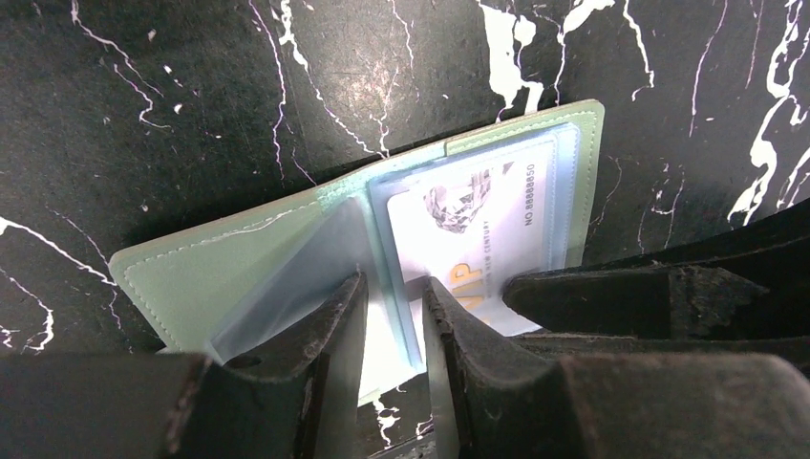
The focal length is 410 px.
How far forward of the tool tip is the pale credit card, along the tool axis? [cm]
about 1.5 centimeters

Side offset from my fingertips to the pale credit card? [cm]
right: 2.7 centimeters

